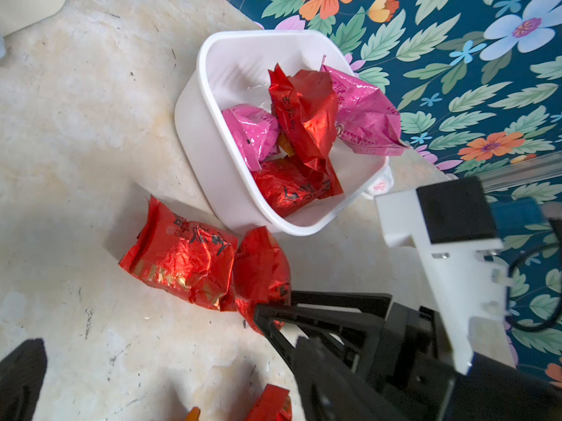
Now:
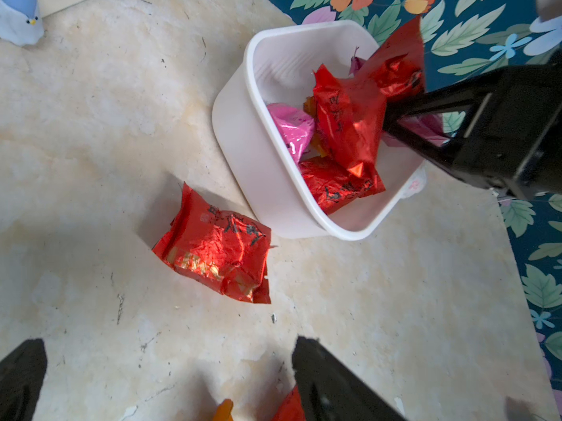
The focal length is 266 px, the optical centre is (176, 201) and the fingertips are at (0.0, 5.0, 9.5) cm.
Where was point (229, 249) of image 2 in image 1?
[195, 259]
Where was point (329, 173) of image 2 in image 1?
[289, 174]
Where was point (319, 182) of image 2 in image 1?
[279, 183]
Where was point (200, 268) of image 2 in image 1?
[167, 279]
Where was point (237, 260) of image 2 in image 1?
[205, 269]
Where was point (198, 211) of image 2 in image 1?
[165, 224]
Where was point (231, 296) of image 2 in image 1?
[200, 305]
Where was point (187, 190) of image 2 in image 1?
[154, 203]
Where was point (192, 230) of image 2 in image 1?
[158, 243]
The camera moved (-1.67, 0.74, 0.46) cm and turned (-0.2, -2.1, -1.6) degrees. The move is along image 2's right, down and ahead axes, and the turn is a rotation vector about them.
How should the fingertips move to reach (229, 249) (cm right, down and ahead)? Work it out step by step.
In image 1: (195, 259)
Lens distortion: small
With the camera's turn undone = (195, 259) rotated by (0.2, 2.1, 1.6) degrees = (203, 259)
Parallax in x = 203 - 229 = -26 px
Pixels from centre = 203 - 176 = 27 px
Depth = (focal length × move right - pixels from centre × move ahead) / parallax = (266 × (-1.67) - 27 × 0.46) / (-26) = (-444.22 - 12.42) / (-26) = -456.64 / (-26) = 17.6 cm
Right of the camera ≈ 3.5 cm
Down from the camera ≈ 3.0 cm
Offset = (right, down, depth) - fingertips = (3.5, 3.0, 17.6) - (0.0, 5.0, 9.5) = (3.5, -2.0, 8.1) cm
Would the fingertips close on that exact spot? no
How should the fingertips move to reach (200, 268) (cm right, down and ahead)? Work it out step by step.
In image 1: (167, 279)
Lens distortion: small
With the camera's turn undone = (167, 279) rotated by (0.2, 2.1, 1.6) degrees = (175, 278)
Parallax in x = 175 - 200 = -25 px
Pixels from centre = 175 - 176 = -1 px
Depth = (focal length × move right - pixels from centre × move ahead) / parallax = (266 × (-1.67) - (-1) × 0.46) / (-25) = (-444.22 - (-0.46)) / (-25) = -443.76 / (-25) = 17.8 cm
Right of the camera ≈ 1.6 cm
Down from the camera ≈ 4.2 cm
Offset = (right, down, depth) - fingertips = (1.6, 4.2, 17.8) - (0.0, 5.0, 9.5) = (1.6, -0.8, 8.3) cm
Would the fingertips close on that exact spot? no
